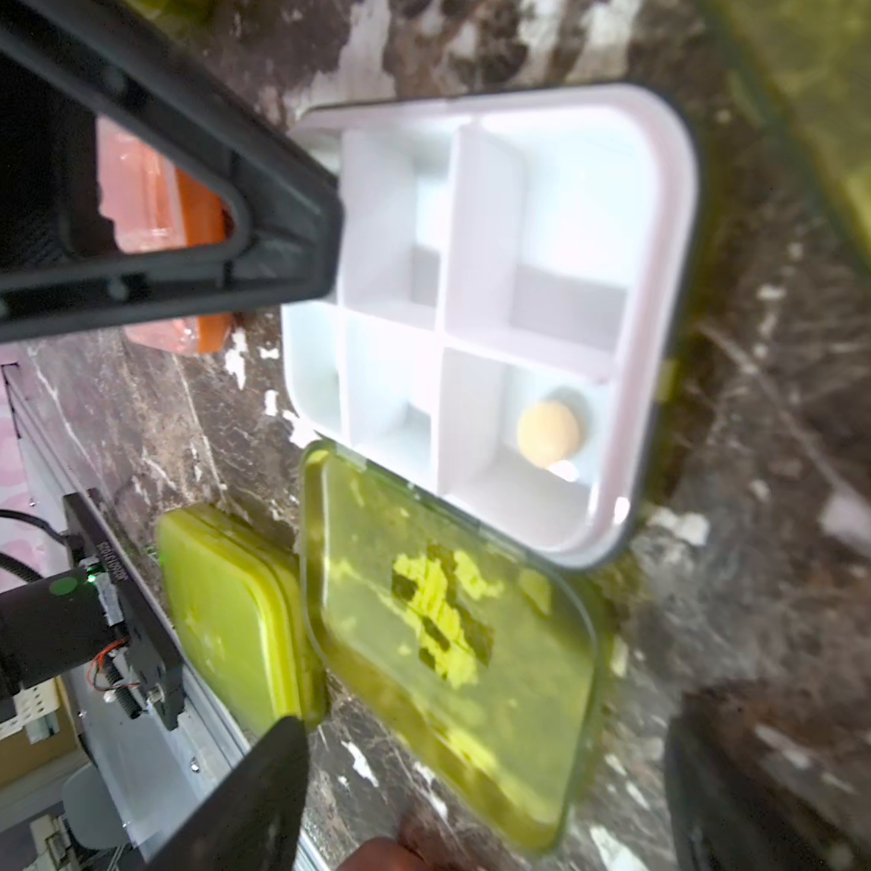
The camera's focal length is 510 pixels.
Your fingertips get to the white pillbox tray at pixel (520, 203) if you move the hand 0.6 centimetres to the right, 8.5 centimetres up and 3.1 centimetres forward.
In the pointing direction, the distance still to close between the jaws and the olive translucent lid at pixel (465, 639) is 3.5 centimetres.
The left/right gap between the gripper fingers and the olive translucent lid at pixel (465, 639) measures 0.5 centimetres to the left.
